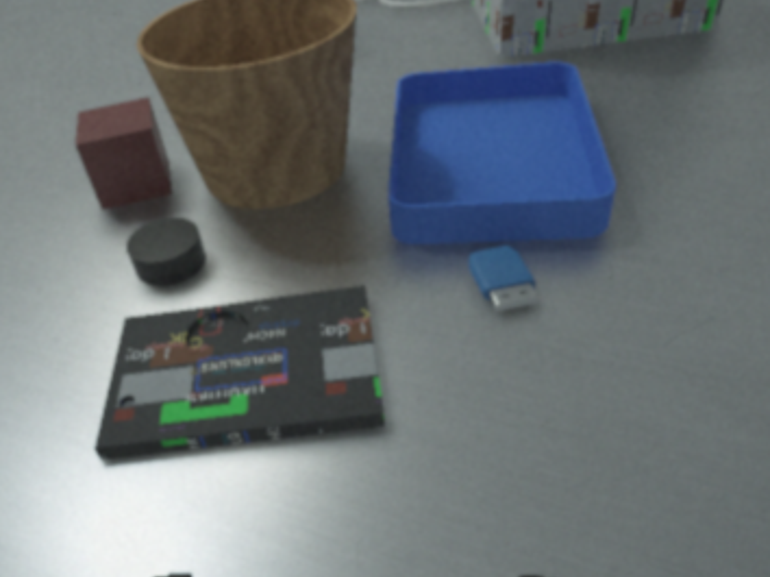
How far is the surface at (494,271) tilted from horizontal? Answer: 1°
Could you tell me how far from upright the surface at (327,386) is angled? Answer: 90°
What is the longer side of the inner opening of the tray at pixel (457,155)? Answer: 15.6cm
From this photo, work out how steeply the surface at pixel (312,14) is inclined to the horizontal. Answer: 80°
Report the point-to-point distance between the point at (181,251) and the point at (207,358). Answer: 7.6cm
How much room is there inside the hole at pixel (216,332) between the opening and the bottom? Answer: 0.5cm
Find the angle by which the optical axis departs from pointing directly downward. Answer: 50°
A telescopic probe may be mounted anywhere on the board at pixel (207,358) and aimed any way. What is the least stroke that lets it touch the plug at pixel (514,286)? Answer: 5.3cm
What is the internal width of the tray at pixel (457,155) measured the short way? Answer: 11.1cm
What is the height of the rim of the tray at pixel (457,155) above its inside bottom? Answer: 2.2cm
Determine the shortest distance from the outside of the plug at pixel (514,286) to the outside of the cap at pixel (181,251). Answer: 14.3cm
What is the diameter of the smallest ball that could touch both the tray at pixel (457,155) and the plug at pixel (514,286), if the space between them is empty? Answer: 1.4cm
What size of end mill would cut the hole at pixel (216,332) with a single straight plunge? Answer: 3.1cm
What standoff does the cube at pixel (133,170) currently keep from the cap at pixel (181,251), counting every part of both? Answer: 5.4cm
